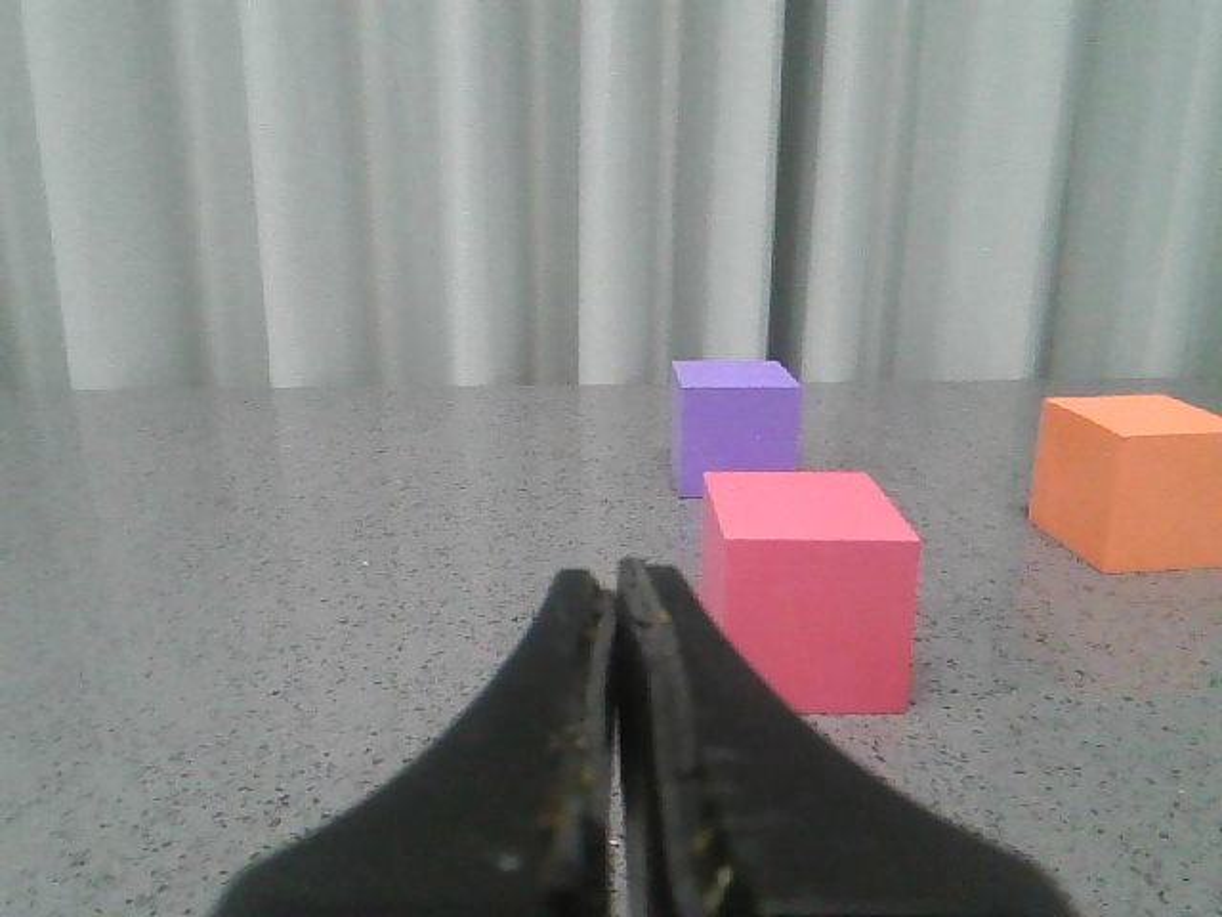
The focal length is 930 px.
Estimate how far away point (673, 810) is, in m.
0.076
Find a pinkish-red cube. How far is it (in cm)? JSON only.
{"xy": [812, 558], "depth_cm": 28.6}
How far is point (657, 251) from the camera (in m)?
0.717
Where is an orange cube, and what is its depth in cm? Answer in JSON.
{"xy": [1127, 482], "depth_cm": 39.6}
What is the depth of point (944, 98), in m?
0.698
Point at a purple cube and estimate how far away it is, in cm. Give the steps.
Pixel: (736, 409)
Opposite edges: (673, 428), (799, 428)
Apparent size = 799 - 673 = 126 px
True size ~ 6.4 cm
Depth = focal length * true size / apparent size = 930 * 6.4 / 126 = 47.2 cm
